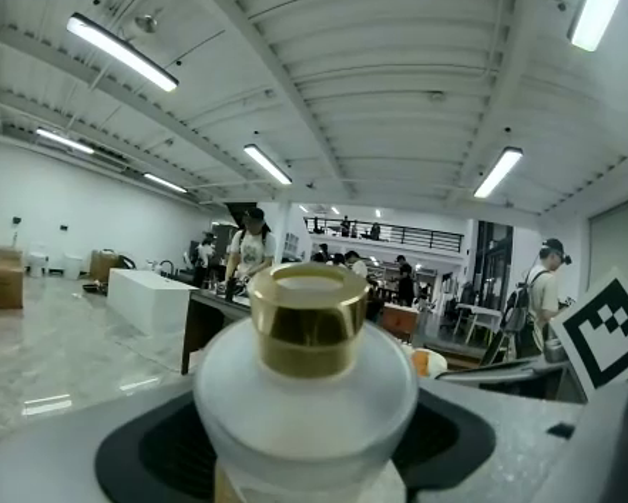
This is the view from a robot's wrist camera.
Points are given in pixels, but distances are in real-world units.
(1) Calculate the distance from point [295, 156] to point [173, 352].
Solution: 3.4 m
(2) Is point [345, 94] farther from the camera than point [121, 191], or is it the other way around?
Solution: point [121, 191]
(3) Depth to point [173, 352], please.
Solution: 1.8 m
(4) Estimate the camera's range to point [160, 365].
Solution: 1.5 m
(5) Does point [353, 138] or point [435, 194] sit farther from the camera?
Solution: point [435, 194]
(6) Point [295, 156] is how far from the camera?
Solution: 3.5 m
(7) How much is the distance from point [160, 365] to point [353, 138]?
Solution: 3.4 m
